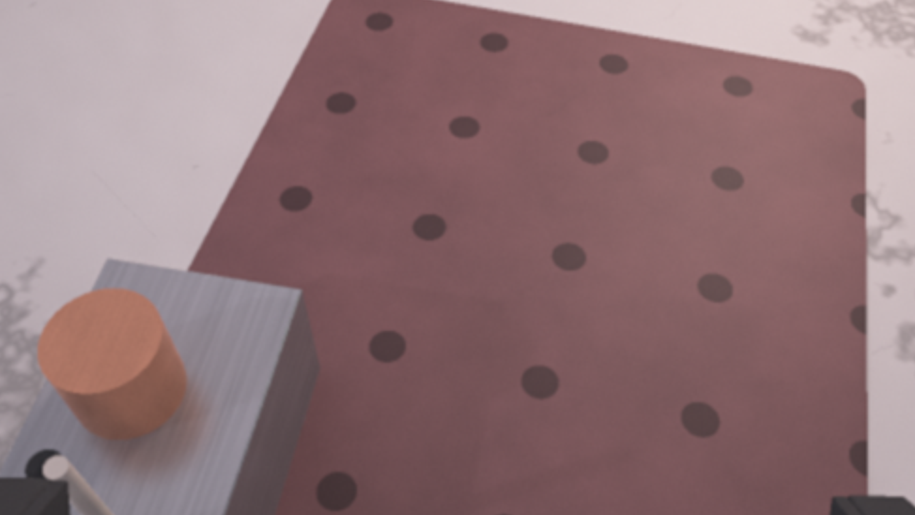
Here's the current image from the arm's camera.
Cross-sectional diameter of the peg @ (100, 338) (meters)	0.029
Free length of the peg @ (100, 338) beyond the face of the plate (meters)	0.026
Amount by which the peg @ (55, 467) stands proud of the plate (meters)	0.047
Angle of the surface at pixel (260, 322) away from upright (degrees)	90
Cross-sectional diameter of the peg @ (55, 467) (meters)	0.005
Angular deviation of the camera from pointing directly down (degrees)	36
